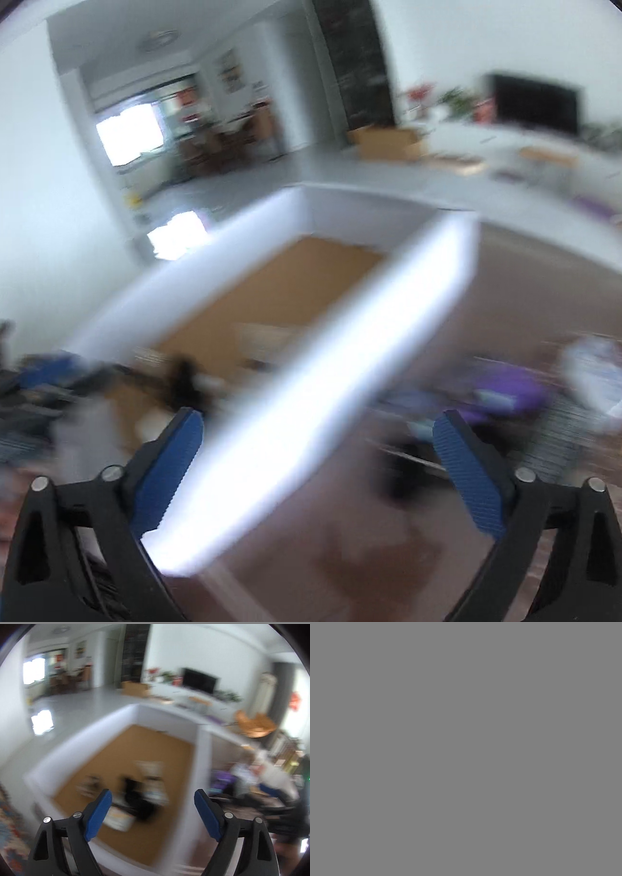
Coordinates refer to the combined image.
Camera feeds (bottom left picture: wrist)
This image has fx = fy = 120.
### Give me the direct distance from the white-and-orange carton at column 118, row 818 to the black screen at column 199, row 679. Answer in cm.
304.6cm

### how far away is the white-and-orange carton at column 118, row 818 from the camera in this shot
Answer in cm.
22.4cm

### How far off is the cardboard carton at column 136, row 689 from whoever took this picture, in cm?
244.9cm

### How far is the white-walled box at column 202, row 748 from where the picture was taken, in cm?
29.3cm

